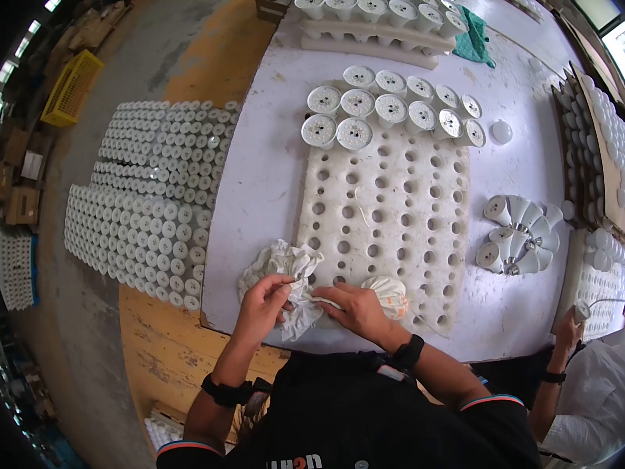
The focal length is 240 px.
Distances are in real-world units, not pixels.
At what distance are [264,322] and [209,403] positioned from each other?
15.5 cm

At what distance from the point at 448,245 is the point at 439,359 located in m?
0.251

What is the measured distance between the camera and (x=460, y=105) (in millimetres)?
404

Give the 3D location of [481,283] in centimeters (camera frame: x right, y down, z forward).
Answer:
(41.7, 12.3, 47.8)

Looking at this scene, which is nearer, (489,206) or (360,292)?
(360,292)

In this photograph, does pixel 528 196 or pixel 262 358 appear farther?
pixel 262 358

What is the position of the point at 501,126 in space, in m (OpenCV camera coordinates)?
(0.528, -0.309, 0.468)

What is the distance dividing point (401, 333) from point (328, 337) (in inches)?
8.10

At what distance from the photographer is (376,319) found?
0.339m

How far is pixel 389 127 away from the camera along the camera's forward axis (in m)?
0.461

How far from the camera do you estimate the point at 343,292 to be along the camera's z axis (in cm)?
34.4

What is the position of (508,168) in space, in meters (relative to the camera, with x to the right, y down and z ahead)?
(0.543, -0.187, 0.484)

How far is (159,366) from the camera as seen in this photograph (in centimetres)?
134.8

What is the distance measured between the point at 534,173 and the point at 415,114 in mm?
477

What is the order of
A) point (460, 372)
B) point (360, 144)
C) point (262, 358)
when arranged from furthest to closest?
point (262, 358)
point (360, 144)
point (460, 372)

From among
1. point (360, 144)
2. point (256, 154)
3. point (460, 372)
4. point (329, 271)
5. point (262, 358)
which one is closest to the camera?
point (460, 372)

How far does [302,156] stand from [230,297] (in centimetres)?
35.0

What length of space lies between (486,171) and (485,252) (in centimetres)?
21.3

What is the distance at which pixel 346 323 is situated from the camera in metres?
0.356

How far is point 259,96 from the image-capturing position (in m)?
0.517

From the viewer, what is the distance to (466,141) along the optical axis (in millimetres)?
455

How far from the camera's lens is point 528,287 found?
47.1cm

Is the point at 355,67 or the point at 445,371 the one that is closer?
the point at 445,371
